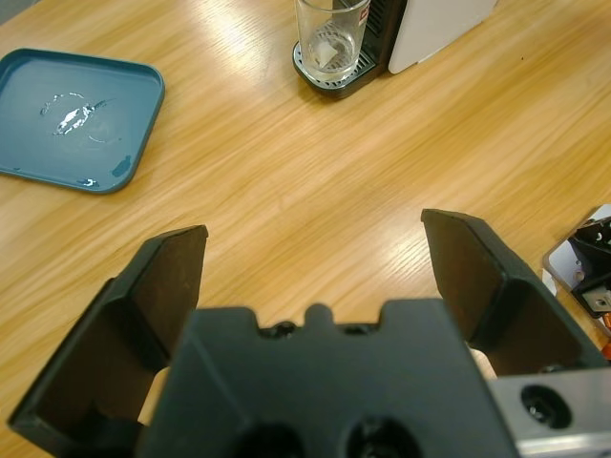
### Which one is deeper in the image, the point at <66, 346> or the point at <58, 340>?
The point at <58, 340>, I'd say.

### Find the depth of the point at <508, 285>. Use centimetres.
Its depth is about 7.2 cm.

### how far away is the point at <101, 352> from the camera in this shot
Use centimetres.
I'd say 6.7 cm.

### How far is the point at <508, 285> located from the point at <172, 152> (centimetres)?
Roughly 35.5 cm in a straight line.

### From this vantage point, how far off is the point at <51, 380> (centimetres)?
Close to 5.4 cm.

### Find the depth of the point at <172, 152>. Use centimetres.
I'd say 33.0 cm.

